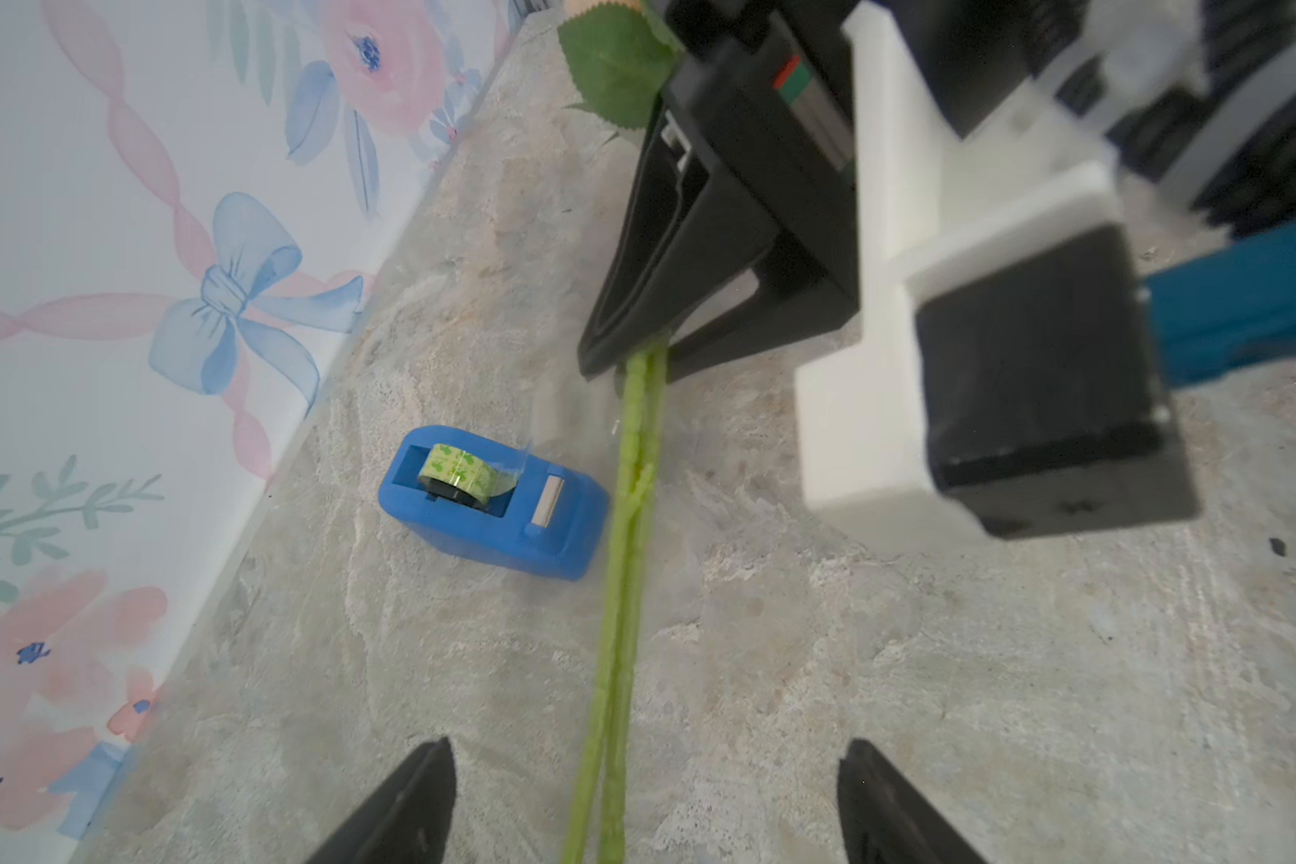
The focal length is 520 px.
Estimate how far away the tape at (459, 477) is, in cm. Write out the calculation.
True size ~ 3.9 cm
Edges: (425, 462), (498, 494)
Size in pixels = sqrt((498 - 425)**2 + (494 - 462)**2) = 80 px
Distance from the camera = focal length * true size / size in pixels = 520 * 3.9 / 80 = 25.4 cm
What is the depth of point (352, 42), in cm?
44.4
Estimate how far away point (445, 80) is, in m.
0.538
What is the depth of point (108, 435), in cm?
32.2
